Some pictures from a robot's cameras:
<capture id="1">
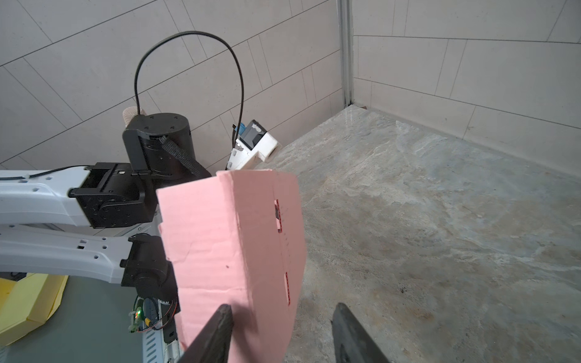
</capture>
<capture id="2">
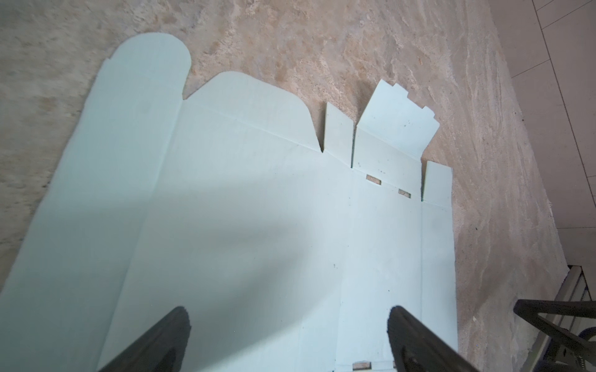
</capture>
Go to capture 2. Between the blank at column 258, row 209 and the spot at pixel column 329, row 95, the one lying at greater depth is the spot at pixel column 329, row 95.
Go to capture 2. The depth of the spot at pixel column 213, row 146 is 13.6 cm.
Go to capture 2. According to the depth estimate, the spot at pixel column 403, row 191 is 21.9 cm from the camera.
